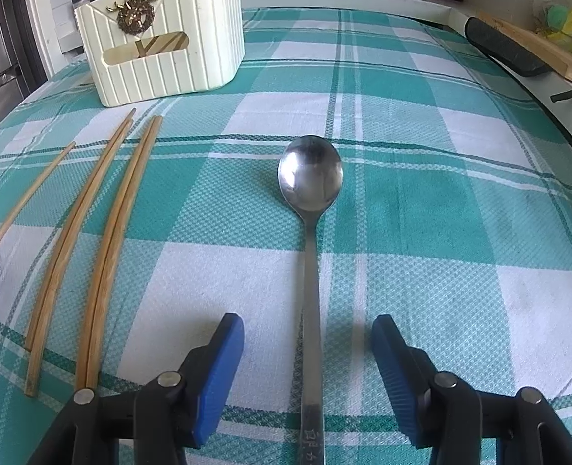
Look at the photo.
Find the distance between point [78, 387] and point [152, 255]. Report lengths in centimeters. Leave out the unit.
7.9
How far is point [78, 387] from me, looking through this camera? Report lengths in centimeters. Leave out the unit.
10.1
Quick one: depth of point [511, 60]? Report lengths in centimeters. Leave out the unit.
28.6
closer one? point [152, 255] / point [152, 325]
point [152, 325]
Estimate the distance from the camera to point [182, 186]. Report lengths in centimeters. Leave out the unit.
18.3
Who is nearer to the camera, point [153, 305] or point [249, 387]?
point [249, 387]
